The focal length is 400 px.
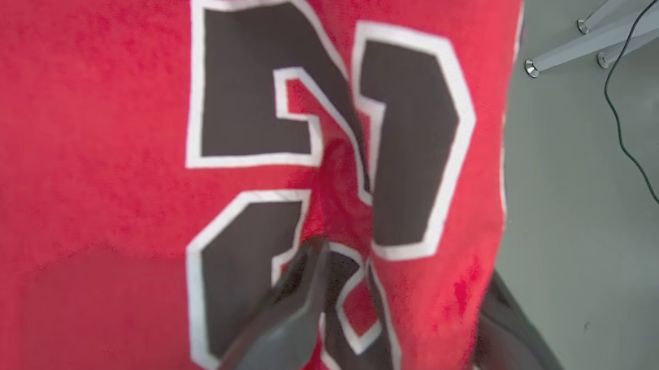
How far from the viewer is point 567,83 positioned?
32.47 inches

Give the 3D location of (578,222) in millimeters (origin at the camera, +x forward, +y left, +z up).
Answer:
(743, -497, -75)

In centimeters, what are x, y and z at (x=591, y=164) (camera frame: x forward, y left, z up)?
(78.1, -54.5, 4.4)

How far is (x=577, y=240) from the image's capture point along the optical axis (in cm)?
73.3

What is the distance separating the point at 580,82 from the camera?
0.834 m

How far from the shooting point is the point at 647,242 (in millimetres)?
769

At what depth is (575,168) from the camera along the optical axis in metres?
0.772

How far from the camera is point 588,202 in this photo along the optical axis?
2.490ft

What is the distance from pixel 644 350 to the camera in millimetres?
715

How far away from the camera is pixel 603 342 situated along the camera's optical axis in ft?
2.309

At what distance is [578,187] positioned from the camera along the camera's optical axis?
763 millimetres

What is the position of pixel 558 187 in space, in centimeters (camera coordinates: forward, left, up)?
(75.3, -45.7, -0.5)
